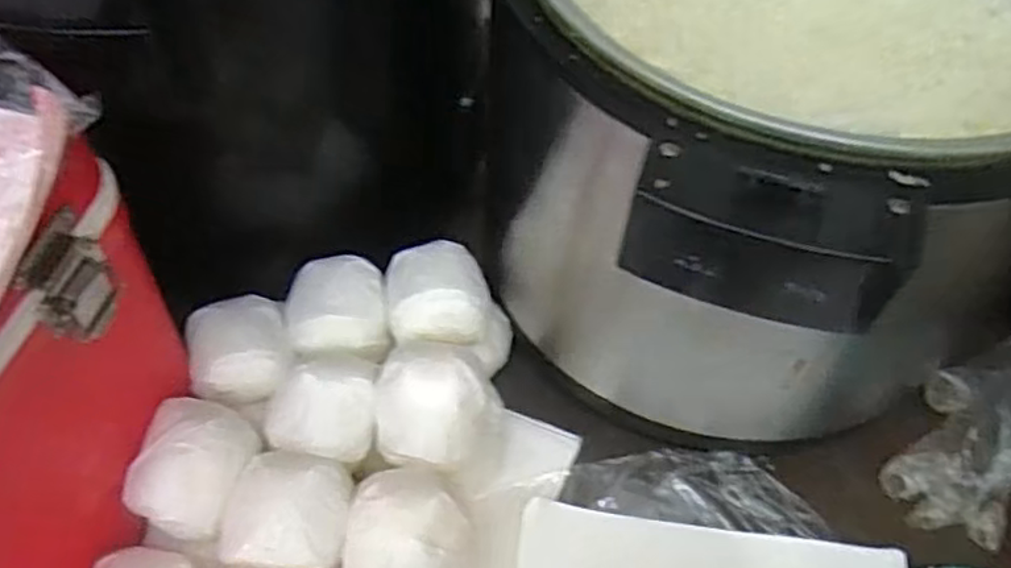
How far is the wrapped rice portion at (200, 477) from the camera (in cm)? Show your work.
Edge pixels: (222, 404), (156, 528)
Actual span ≈ 8.5 cm
Span in the image = √((222 − 156)² + (528 − 404)²) = 140 px
Focal length ≈ 820 px
Distance from the camera = focal length × actual span / span in the image = 820 × 8.5 / 140 = 49.8 cm
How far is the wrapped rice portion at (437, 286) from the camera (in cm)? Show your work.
Edge pixels: (385, 294), (490, 294)
Actual span ≈ 7.4 cm
Span in the image = 490 − 385 = 105 px
Distance from the camera = focal length × actual span / span in the image = 820 × 7.4 / 105 = 57.8 cm
